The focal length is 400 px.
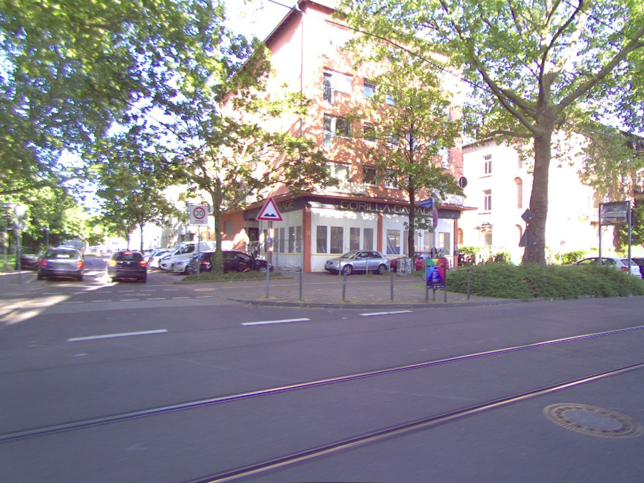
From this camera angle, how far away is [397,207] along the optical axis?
27.6 m

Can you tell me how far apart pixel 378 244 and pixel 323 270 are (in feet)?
17.4

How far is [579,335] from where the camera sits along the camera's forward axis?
7.20 meters

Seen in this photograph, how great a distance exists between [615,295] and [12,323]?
18.0m

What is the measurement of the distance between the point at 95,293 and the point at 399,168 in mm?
16342

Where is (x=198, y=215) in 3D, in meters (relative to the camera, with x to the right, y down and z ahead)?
(-5.61, -1.15, 18.26)

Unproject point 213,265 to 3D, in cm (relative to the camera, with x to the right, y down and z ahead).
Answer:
(-518, 111, 1916)

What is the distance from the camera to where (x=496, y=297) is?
11960 mm

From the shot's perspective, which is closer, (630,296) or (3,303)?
(3,303)

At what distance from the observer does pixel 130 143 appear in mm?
20332

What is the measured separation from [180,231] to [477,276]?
47920mm

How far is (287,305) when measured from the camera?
10.7 metres

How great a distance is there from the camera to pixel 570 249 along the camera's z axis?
3323 centimetres

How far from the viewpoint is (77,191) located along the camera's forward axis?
110 ft

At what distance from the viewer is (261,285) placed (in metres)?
15.1

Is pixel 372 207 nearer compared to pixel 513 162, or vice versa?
pixel 372 207

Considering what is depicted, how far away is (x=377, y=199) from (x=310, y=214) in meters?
5.05

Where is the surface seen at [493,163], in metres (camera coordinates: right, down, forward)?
(17.84, -7.82, 40.48)

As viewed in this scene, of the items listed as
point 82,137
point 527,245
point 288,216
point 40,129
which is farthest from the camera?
point 82,137

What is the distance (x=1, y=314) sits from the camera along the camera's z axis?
931 cm

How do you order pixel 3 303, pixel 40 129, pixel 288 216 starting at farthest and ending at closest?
pixel 288 216 → pixel 40 129 → pixel 3 303

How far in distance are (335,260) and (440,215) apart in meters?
11.5

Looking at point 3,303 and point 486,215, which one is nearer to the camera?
point 3,303
